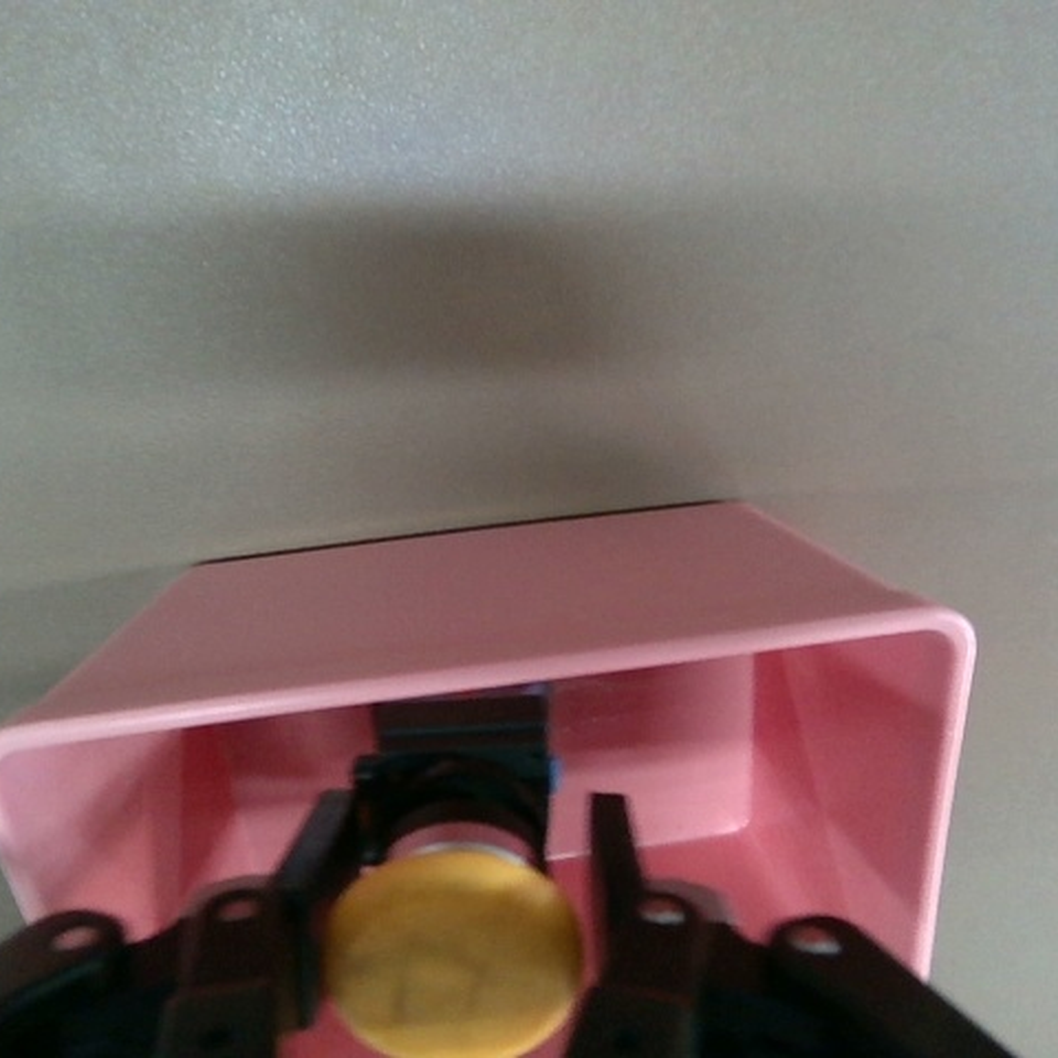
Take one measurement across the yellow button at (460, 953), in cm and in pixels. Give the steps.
True span ~ 3.6 cm
Endpoints: (325, 953), (580, 953)
Apparent span = 580 - 325 = 255 px
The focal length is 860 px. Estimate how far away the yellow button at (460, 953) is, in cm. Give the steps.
Depth = focal length * true span / apparent span = 860 * 3.6 / 255 = 12.1 cm
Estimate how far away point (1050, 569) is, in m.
0.207
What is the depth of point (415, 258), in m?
0.163
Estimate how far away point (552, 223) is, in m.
0.164
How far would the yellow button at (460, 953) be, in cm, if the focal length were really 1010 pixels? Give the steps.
Depth = focal length * true span / apparent span = 1010 * 3.6 / 255 = 14.3 cm
